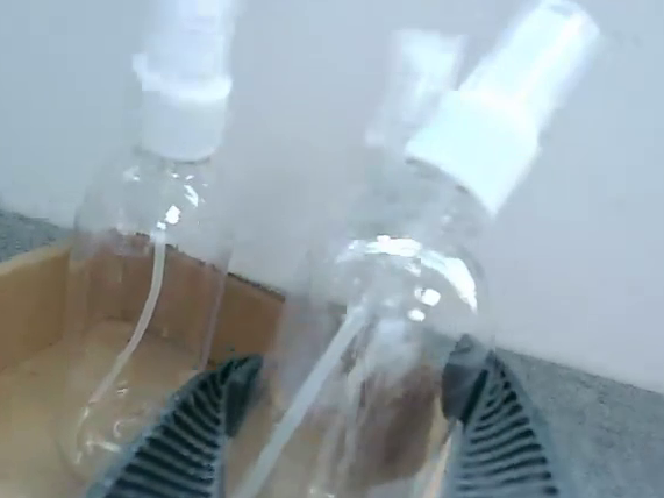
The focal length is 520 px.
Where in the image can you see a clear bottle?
(387, 318)

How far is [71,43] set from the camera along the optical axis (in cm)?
25.2

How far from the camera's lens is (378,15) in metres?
0.236

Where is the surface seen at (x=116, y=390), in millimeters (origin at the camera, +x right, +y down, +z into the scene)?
(-69, 46, 170)

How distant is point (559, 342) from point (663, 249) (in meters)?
0.072

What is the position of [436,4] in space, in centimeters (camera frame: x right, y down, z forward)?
(4.6, -10.7, 23.2)

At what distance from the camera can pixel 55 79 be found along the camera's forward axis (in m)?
0.260

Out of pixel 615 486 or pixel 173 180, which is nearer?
pixel 173 180

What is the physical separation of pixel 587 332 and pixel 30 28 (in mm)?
325

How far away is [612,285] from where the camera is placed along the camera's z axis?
0.280 meters

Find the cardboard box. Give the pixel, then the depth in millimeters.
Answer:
(13, 310), 187 millimeters

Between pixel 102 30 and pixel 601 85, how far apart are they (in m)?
0.232

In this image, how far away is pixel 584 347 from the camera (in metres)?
0.295

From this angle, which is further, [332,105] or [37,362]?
[332,105]

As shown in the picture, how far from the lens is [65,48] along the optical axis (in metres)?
0.254

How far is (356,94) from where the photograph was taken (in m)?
0.251

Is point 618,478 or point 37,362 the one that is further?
point 618,478

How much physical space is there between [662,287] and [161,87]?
271 millimetres

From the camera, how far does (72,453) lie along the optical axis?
0.547 feet
